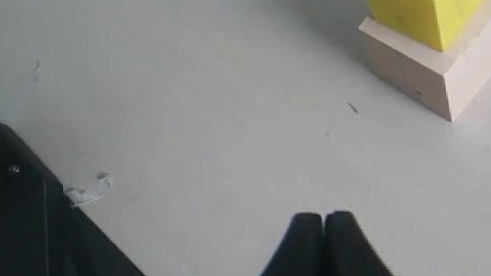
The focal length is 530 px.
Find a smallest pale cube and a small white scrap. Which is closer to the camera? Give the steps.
Smallest pale cube: pixel (443, 80), depth ≈ 36.4 cm
Small white scrap: pixel (98, 189), depth ≈ 49.7 cm
Depths: 36.4 < 49.7
Answer: smallest pale cube
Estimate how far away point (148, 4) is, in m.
0.588
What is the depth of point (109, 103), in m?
0.541
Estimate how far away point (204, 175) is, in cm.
47.0
